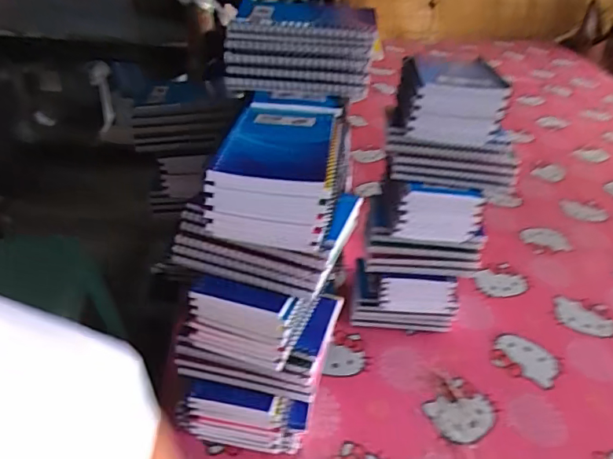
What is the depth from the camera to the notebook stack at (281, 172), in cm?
41.2
